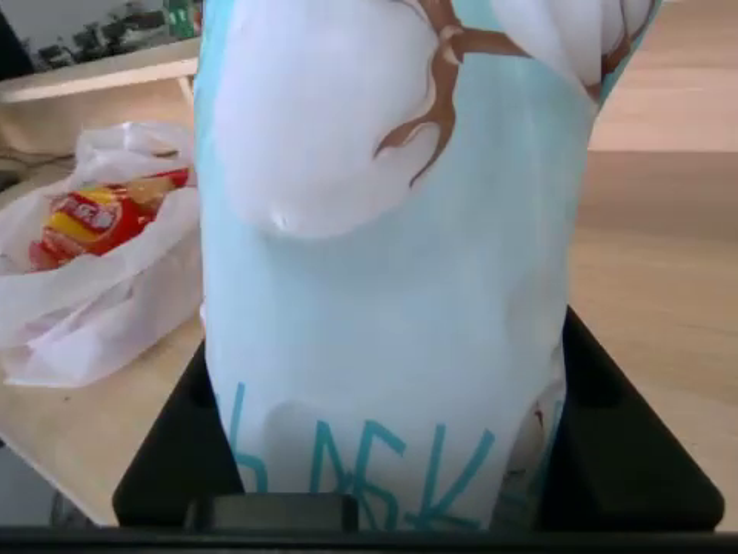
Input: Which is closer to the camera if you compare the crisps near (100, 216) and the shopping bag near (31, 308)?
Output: shopping bag
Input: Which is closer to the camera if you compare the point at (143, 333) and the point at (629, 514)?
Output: point at (629, 514)
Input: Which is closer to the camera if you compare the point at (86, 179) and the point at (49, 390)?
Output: point at (49, 390)
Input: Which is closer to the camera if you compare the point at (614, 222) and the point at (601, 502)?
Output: point at (601, 502)
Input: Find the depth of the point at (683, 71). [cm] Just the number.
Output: 45
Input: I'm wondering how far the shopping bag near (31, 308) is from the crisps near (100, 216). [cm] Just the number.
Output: 16
